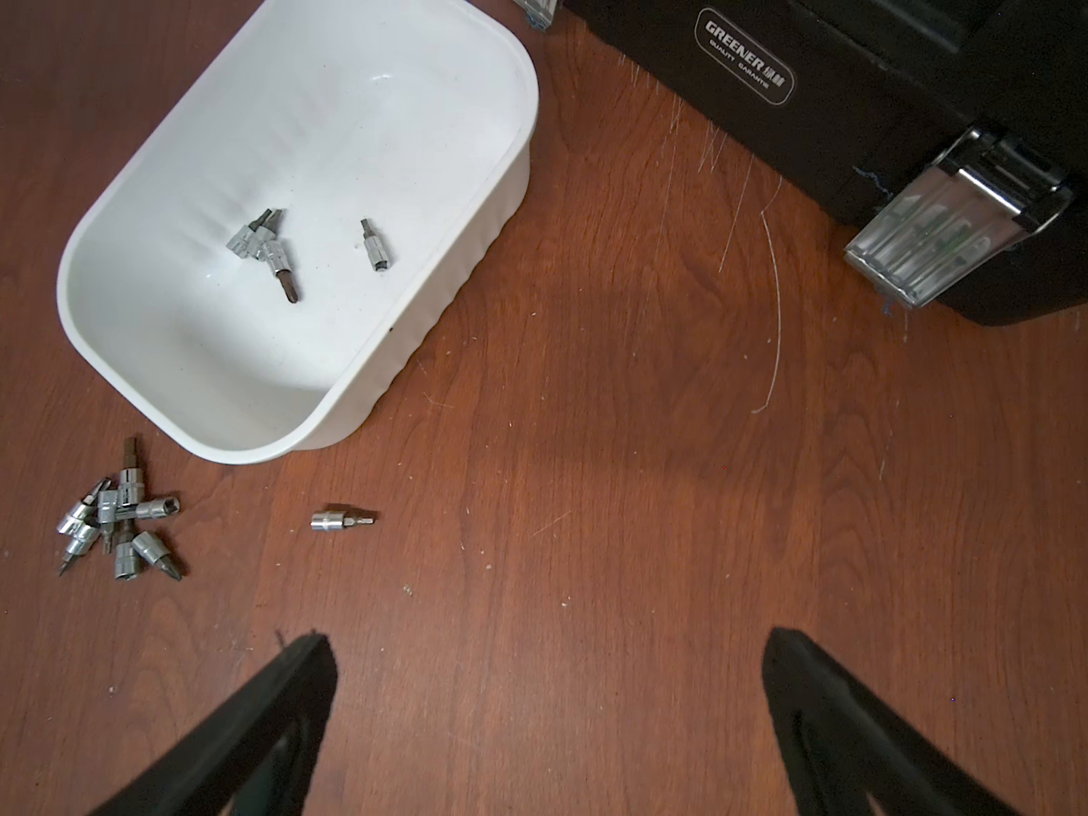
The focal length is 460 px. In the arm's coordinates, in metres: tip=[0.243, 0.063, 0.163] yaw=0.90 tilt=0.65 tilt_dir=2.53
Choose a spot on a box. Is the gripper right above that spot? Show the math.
Box: at (345, 106)
Going straight down, the gripper lands at: (569, 561)
Offset right in the picture: about -0.147 m
Offset up in the picture: about 0.262 m
Picture right, in the arm's axes = (cos(yaw), sin(yaw)) = (cos(0.90), sin(0.90)) = (0.622, 0.783)
Picture up, in the arm's axes = (-sin(yaw), cos(yaw)) = (-0.783, 0.622)
Move = offset right * picture right + offset up * picture up = -0.147 * (0.622, 0.783) + 0.262 * (-0.783, 0.622) = (-0.297, 0.048) m
Target = tip + move = (0.243, 0.063) + (-0.297, 0.048) = (-0.054, 0.111) m
Distance to move = sqrt((-0.297)^2 + 0.048^2) = 0.301 m
Lined up (within 0.02 m)? 0.301 >= 0.02, so no
